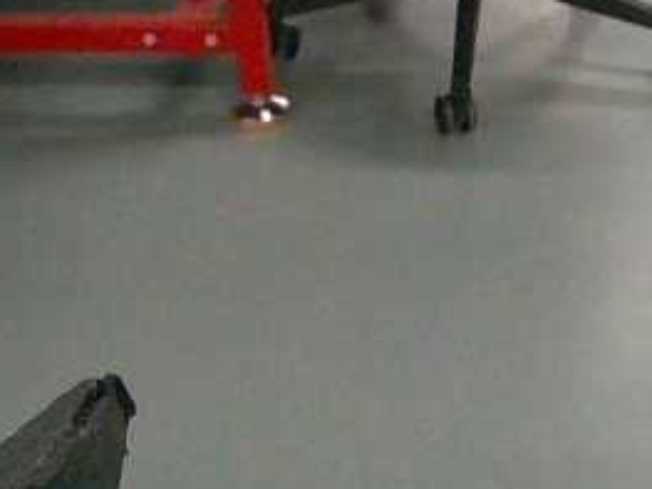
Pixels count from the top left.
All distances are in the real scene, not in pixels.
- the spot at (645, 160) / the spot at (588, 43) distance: 0.4 m
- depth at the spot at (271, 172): 1.3 m
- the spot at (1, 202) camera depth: 1.3 m
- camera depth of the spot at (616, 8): 1.4 m
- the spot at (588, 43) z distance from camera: 1.6 m
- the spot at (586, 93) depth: 1.4 m
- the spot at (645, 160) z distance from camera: 1.3 m
